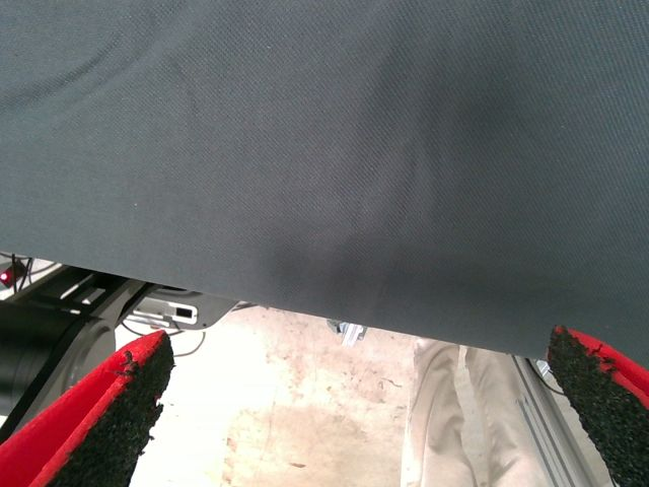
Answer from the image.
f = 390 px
Question: Estimate depth: point 275,283.
Answer: 170 mm

Question: Could you check if point 490,68 is closer to the camera than 200 mm?
Answer: Yep

Question: From where this photo was taken, how far away is point 174,189?
Answer: 146 mm

Question: Would you say point 634,235 lies more than 200 mm from where the camera is?
Answer: Nope

